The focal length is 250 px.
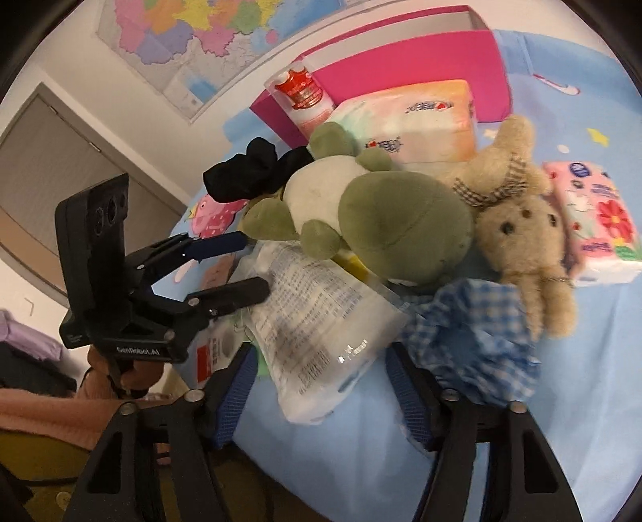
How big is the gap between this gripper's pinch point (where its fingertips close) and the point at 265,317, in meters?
0.046

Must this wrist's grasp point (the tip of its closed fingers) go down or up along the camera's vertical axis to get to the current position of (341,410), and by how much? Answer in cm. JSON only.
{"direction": "down", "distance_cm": 3.4}

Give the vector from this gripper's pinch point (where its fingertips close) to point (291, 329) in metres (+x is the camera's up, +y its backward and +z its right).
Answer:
(0.011, -0.005, -0.019)

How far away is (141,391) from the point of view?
0.181 m

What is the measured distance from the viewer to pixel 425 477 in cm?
8.3

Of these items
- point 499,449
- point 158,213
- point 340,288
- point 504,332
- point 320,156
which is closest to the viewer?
point 499,449

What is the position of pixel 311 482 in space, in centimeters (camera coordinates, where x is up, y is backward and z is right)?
(-11.5, -10.8, -0.7)

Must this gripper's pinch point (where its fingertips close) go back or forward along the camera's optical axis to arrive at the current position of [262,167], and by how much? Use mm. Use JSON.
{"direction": "forward", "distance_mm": 61}

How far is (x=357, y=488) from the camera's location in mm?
95

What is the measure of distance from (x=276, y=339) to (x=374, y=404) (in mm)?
66

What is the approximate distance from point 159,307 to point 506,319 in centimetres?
17.2

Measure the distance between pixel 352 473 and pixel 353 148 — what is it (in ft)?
0.678

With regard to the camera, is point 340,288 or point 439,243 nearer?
point 439,243

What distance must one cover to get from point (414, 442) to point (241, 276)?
0.178m

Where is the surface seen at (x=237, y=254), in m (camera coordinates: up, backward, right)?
(0.029, -0.246, -0.089)

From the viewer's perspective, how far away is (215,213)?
0.359m

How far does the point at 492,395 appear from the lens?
7.3 centimetres

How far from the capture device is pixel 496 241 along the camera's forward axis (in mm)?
91

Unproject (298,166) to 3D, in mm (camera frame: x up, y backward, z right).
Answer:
(111, -217, -23)

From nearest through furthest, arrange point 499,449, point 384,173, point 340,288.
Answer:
point 499,449 < point 384,173 < point 340,288

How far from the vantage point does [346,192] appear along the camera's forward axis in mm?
106

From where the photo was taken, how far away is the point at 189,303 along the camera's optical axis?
0.131 metres

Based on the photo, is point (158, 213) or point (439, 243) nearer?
point (439, 243)

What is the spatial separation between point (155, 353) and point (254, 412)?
80 mm

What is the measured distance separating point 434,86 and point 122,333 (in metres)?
0.270

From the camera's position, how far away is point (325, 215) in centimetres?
12.2
